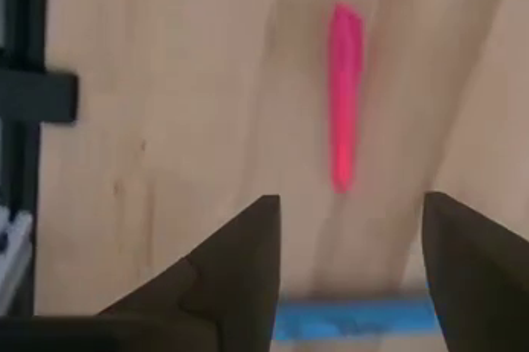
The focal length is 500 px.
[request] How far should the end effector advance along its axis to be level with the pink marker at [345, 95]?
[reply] The pink marker at [345, 95]: 11.9 cm.
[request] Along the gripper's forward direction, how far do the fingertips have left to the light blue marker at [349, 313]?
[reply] About 10.7 cm.
